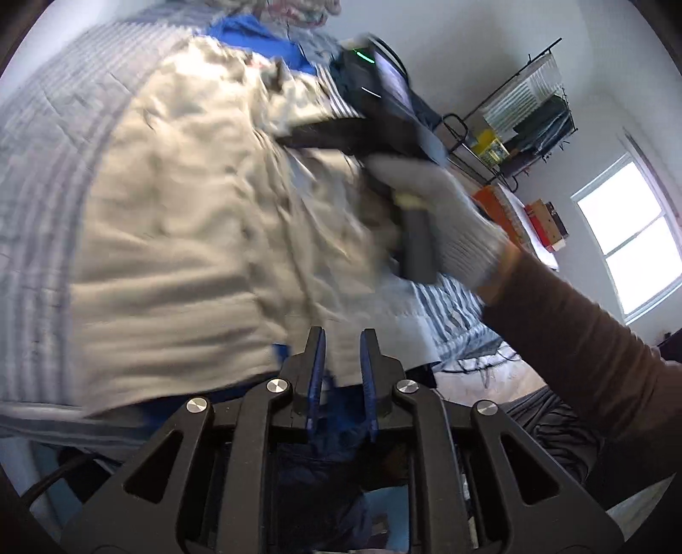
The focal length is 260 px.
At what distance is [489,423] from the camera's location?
0.189ft

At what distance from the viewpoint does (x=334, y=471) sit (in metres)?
0.345

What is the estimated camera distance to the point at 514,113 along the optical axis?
167.5 cm

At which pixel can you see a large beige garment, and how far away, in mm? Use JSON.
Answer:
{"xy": [179, 212], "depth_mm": 157}

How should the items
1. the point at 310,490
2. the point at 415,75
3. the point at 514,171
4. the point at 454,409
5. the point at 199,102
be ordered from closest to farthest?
the point at 454,409, the point at 199,102, the point at 310,490, the point at 415,75, the point at 514,171

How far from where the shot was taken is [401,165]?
0.169 metres

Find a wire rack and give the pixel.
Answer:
(528, 65)

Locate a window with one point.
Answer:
(640, 238)

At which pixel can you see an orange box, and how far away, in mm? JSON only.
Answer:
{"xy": [489, 200], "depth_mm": 1670}

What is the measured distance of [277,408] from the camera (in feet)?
0.244

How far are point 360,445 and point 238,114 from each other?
53.8 centimetres

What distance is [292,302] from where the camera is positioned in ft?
0.626

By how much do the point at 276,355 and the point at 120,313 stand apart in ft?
0.328

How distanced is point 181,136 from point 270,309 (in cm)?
18.6

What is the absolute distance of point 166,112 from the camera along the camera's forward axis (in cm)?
18.8

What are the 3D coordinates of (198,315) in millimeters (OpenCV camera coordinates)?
(-82, 26, 134)

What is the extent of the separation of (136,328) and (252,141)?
0.699ft

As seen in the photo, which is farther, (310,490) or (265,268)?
(310,490)

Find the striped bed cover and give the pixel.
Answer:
[43, 170]

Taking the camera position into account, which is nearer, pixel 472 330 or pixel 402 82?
pixel 402 82

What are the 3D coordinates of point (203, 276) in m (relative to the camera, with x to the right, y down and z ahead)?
(-0.084, 0.004, 0.145)

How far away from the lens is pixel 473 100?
1.807 metres
